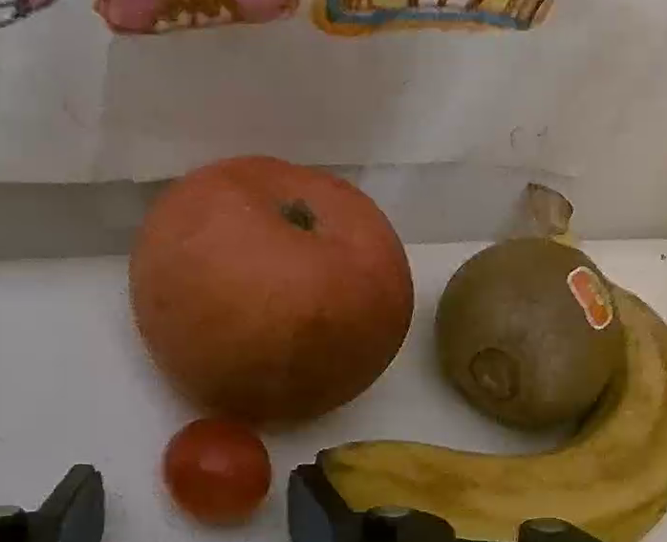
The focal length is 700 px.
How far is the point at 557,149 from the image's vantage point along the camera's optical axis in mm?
253

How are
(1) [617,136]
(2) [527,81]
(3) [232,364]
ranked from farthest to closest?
1. (1) [617,136]
2. (2) [527,81]
3. (3) [232,364]

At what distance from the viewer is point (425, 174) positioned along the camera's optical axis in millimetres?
238

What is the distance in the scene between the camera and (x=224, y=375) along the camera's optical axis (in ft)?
0.514

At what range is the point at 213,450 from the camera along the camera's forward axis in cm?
15.6

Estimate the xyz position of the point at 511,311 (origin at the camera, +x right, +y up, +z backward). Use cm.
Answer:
(4.9, -1.0, -19.1)

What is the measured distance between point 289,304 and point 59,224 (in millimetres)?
89

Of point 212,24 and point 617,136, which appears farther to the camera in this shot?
point 617,136

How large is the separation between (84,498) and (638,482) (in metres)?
0.138

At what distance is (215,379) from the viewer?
0.157m

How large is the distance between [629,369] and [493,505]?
2.87 inches

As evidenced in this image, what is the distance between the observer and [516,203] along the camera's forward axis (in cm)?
26.4

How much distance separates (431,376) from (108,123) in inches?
4.62

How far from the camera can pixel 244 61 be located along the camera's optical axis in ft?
0.591

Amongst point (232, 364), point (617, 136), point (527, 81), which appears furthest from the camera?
point (617, 136)

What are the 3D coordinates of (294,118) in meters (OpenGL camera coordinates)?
(-0.010, 0.043, -0.200)

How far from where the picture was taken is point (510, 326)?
0.190 metres

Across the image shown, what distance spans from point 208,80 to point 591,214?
18.0cm

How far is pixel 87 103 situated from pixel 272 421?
0.302 feet

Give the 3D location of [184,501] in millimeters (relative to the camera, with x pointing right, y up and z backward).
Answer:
(-33, -53, -155)

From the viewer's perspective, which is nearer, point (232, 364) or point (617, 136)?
point (232, 364)

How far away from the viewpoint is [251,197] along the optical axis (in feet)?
0.543
